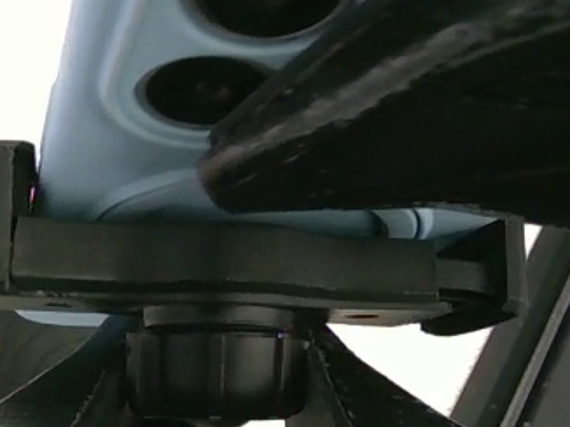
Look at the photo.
i need the depth for the phone at <186, 67>
(Unit: millimetres) Format: JSON
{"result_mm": 74}
